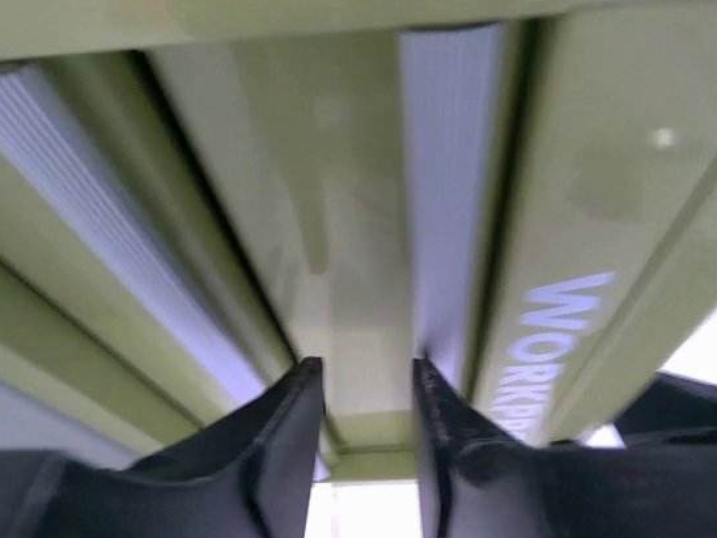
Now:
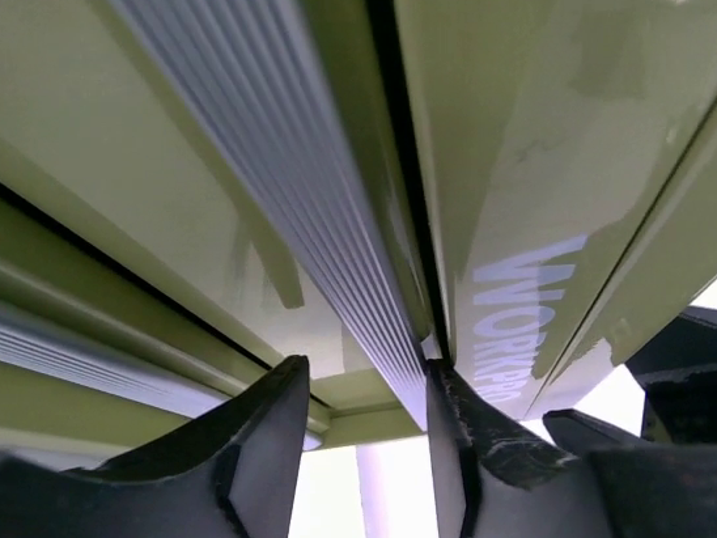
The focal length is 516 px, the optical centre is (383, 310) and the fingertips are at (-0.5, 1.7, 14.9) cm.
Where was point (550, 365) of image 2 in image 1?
[555, 403]
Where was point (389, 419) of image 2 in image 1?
[392, 461]
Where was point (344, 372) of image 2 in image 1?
[355, 413]
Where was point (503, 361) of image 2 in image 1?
[521, 392]
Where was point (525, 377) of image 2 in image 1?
[534, 415]
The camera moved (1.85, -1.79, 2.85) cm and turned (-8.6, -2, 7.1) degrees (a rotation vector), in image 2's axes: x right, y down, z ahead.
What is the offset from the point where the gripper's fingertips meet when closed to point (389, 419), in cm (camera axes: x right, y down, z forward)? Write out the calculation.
Same point in image 1: (392, 461)
Lens distortion: small
With the camera's turn undone = (392, 461) rotated by (8.6, 2, -7.1) degrees = (423, 377)
Parallax in y = 377 - 419 = -42 px
Pixels from centre = 377 - 310 = 67 px
Depth = (focal length · move down - pixels from centre · move ahead) / parallax = (516 · (-1.79) - 67 · 2.85) / (-42) = (-923.64 - 190.95) / (-42) = -1114.59 / (-42) = 26.5 cm
Right of the camera = (x - centre x) · depth / focal length = (389 - 383) · 26.5 / 516 = 0.3 cm
Down from the camera = (y - centre y) · depth / focal length = (419 - 310) · 26.5 / 516 = 5.6 cm
From the fingertips = (right, down, depth) - fingertips = (0.3, 5.6, 26.5) - (-0.5, 1.7, 14.9) = (0.8, 3.9, 11.6) cm
Would closing now pinch that exact spot? no
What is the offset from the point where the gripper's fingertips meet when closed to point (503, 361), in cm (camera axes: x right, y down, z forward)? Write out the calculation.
Same point in image 1: (521, 392)
Lens distortion: small
With the camera's turn undone = (521, 392) rotated by (8.6, 2, -7.1) degrees = (543, 296)
Parallax in y = 296 - 361 = -65 px
Pixels from centre = 296 - 310 = -14 px
Depth = (focal length · move down - pixels from centre · move ahead) / parallax = (516 · (-1.79) - (-14) · 2.85) / (-65) = (-923.64 - (-39.9)) / (-65) = -883.74 / (-65) = 13.6 cm
Right of the camera = (x - centre x) · depth / focal length = (503 - 383) · 13.6 / 516 = 3.2 cm
Down from the camera = (y - centre y) · depth / focal length = (361 - 310) · 13.6 / 516 = 1.3 cm
From the fingertips = (right, down, depth) - fingertips = (3.2, 1.3, 13.6) - (-0.5, 1.7, 14.9) = (3.7, -0.4, -1.3) cm
Would closing now pinch that exact spot? maybe
